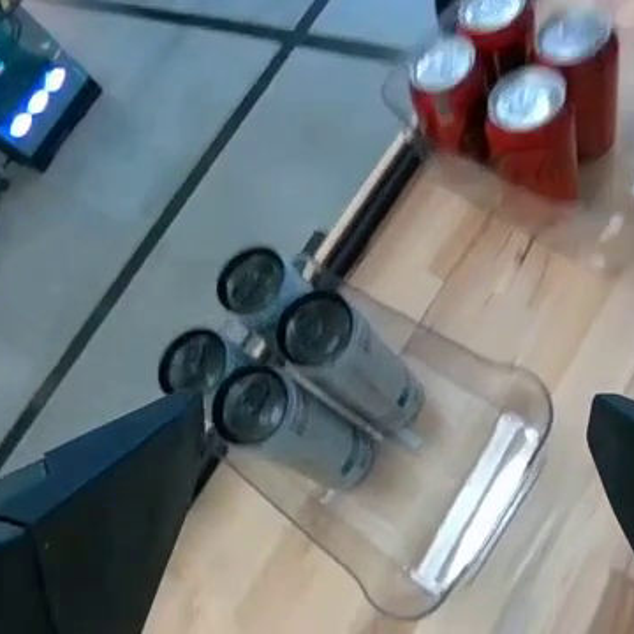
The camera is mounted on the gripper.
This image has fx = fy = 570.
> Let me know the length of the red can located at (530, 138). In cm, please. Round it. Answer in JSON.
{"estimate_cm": 9}
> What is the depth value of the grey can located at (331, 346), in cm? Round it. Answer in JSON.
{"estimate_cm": 36}
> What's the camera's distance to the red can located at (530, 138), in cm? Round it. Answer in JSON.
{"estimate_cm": 42}
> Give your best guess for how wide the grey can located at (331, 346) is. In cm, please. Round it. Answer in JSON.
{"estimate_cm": 5}
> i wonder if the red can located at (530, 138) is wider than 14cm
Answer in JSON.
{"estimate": false}
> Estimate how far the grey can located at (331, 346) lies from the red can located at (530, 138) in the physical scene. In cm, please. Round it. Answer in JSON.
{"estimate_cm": 22}
